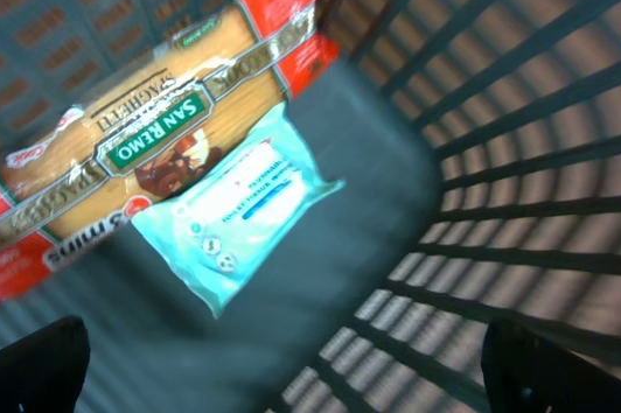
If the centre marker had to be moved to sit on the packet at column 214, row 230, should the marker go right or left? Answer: left
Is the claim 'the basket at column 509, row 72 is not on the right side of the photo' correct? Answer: no
